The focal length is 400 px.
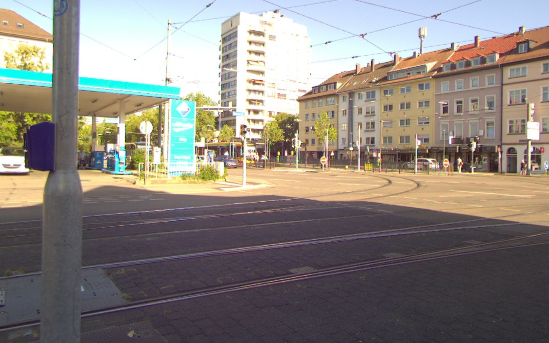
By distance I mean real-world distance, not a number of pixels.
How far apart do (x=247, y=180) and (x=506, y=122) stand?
1963 inches

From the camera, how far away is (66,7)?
152 centimetres

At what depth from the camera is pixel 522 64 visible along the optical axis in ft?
181

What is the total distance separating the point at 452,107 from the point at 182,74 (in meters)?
47.8

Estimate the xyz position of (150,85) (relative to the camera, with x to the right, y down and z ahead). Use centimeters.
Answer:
(-728, -484, 2253)

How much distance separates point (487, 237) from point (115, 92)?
21096 millimetres

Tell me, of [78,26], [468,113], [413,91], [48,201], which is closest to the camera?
[78,26]

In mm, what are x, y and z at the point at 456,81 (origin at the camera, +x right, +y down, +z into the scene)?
(27494, -13248, 62872)

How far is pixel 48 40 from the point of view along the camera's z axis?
57.5 inches

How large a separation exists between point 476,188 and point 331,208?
996 centimetres

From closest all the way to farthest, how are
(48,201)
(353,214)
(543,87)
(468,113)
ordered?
1. (353,214)
2. (48,201)
3. (543,87)
4. (468,113)

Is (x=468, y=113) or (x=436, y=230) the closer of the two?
(x=436, y=230)

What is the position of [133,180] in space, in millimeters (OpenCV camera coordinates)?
(-6264, 415, 17189)

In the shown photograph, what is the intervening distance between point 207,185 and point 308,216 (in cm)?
907

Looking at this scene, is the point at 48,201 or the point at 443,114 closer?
the point at 48,201

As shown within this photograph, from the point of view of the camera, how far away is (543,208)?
37.5 ft

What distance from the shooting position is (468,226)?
8146 mm

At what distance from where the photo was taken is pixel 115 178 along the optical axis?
18595 millimetres

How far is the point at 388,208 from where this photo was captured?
34.5ft

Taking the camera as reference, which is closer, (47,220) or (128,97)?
(47,220)

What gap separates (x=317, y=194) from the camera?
527 inches

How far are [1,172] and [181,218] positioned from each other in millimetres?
17109

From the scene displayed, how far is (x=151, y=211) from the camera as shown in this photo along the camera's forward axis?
8.69 m
